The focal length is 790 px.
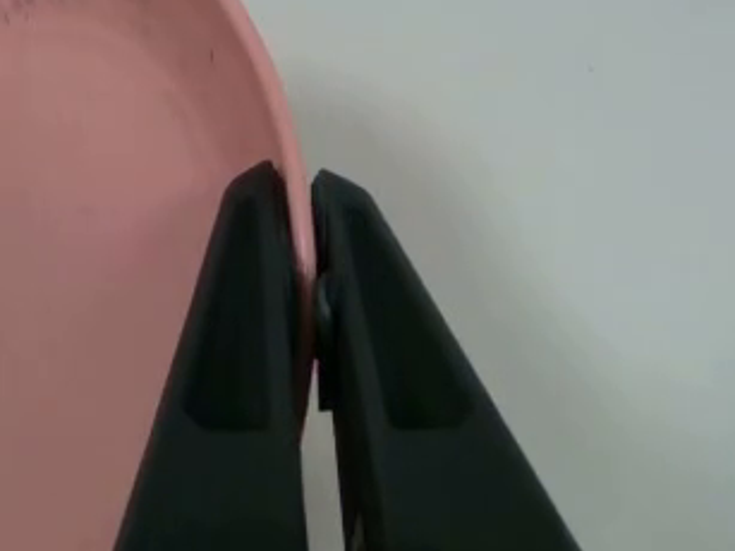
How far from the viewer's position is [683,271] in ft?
0.660

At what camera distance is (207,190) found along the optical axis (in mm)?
133

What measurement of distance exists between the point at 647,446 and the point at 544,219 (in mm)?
57

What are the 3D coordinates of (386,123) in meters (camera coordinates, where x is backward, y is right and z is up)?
(-0.211, 0.004, 0.041)

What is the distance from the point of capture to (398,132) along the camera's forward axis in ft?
0.690

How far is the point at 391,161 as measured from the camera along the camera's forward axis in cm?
20.7

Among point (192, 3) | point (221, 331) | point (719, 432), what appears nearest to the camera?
point (221, 331)

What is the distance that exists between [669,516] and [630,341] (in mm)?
38

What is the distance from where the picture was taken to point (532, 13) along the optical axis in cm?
22.9

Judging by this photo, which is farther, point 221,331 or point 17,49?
point 17,49

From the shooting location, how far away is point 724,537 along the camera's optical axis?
0.586ft

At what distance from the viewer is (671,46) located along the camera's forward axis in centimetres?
22.8

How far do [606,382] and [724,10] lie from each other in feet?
0.391

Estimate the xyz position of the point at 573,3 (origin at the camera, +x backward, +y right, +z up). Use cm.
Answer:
(-23.2, 5.8, 7.9)

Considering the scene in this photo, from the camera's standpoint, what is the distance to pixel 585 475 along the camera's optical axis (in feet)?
0.593

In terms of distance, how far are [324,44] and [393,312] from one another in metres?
0.144

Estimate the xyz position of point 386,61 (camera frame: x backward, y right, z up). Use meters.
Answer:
(-0.219, 0.005, 0.060)

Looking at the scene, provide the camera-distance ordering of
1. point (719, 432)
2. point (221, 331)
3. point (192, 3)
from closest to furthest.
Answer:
point (221, 331), point (192, 3), point (719, 432)

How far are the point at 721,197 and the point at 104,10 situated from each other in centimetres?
15.7

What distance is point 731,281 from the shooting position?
20.1 cm

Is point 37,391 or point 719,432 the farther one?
point 719,432

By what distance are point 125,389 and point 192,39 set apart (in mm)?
63

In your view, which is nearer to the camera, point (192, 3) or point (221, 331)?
point (221, 331)
